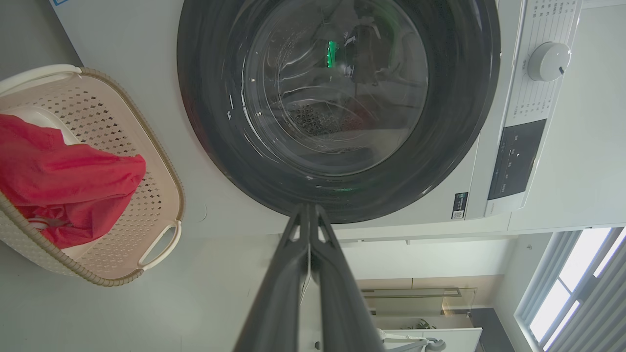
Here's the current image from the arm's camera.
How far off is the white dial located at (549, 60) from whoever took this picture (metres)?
0.308 m
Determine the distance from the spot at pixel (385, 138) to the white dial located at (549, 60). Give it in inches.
9.5 in
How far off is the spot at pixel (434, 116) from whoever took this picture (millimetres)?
348 mm
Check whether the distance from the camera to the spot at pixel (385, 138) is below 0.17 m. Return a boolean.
false
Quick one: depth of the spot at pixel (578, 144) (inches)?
15.0 in
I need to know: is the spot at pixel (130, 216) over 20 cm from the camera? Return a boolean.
true
